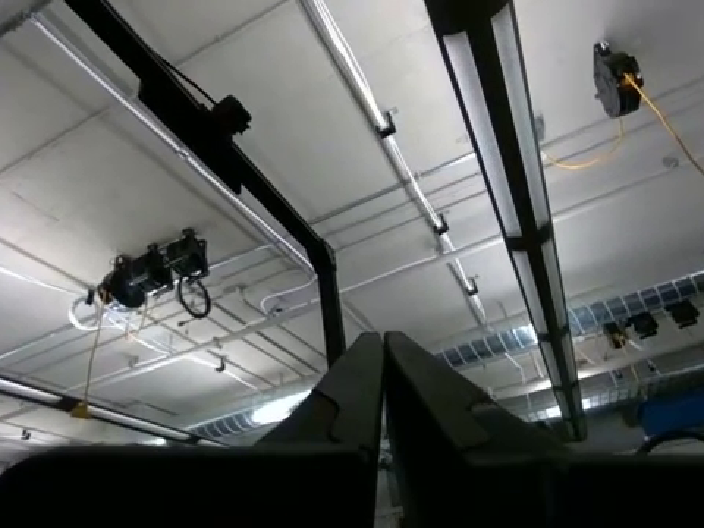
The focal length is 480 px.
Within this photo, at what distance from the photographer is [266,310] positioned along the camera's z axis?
3534 mm

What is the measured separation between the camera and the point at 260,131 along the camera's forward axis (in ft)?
7.649

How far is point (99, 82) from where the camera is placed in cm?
198.0

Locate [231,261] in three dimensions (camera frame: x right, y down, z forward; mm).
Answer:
(-791, -14, 3066)

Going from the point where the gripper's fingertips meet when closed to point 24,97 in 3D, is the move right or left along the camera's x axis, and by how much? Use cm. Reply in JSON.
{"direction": "left", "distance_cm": 141.1}

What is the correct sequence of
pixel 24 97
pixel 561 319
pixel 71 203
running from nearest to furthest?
pixel 24 97 → pixel 71 203 → pixel 561 319

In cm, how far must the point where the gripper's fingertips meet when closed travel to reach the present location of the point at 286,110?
230.5

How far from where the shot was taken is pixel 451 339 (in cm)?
431.6

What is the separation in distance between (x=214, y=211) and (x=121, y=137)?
0.653m

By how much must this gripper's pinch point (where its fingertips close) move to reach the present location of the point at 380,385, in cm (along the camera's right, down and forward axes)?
(-0.2, 0.1, -3.1)

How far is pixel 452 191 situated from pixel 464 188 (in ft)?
0.234

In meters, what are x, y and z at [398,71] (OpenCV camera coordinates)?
(0.210, -0.887, 2.190)

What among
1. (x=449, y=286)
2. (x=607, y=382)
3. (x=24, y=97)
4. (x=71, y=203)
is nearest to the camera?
(x=24, y=97)

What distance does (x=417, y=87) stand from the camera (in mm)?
2278

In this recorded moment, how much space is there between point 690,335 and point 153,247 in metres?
4.788

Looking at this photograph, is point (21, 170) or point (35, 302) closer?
point (21, 170)

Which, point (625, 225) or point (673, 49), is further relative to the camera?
point (625, 225)

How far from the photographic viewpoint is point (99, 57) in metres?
1.900

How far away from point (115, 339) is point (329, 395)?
12.675 ft

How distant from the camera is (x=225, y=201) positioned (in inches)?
104.17

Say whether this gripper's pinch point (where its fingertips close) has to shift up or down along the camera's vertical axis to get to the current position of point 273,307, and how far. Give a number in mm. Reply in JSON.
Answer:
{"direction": "down", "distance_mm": 303}

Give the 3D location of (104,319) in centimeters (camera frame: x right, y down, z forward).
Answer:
(-173.6, 38.6, 325.0)

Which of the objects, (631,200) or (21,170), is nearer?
(21,170)

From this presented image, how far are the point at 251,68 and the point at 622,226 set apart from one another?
8.978ft

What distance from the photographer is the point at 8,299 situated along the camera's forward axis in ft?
9.561

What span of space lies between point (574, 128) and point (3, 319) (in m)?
3.732

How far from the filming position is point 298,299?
3.492 meters
